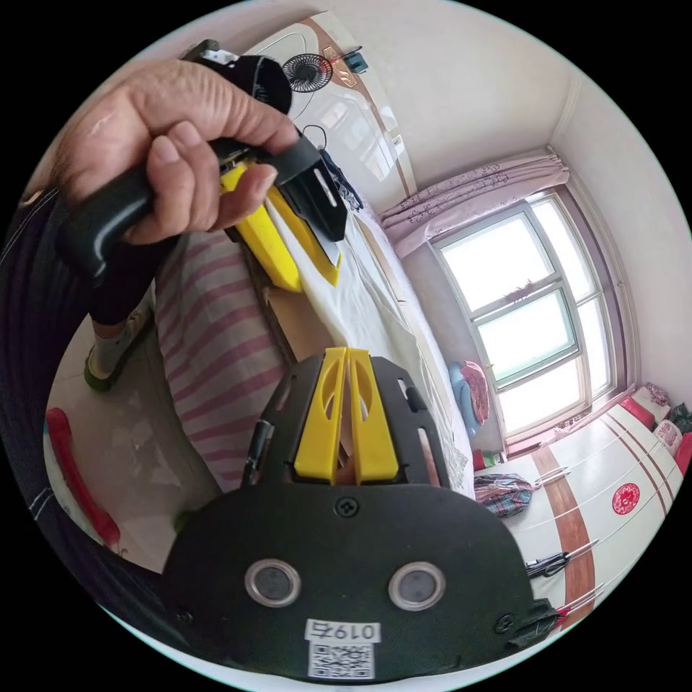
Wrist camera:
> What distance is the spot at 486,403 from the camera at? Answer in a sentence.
Seen from the camera, the spot at 486,403 lies at a depth of 191.7 centimeters.
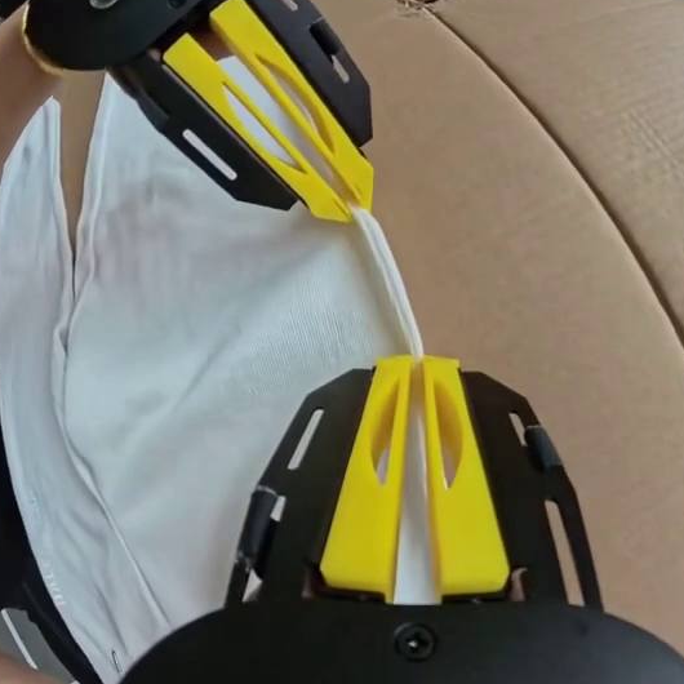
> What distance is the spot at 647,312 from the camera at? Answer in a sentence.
Seen from the camera, the spot at 647,312 lies at a depth of 12.4 centimeters.
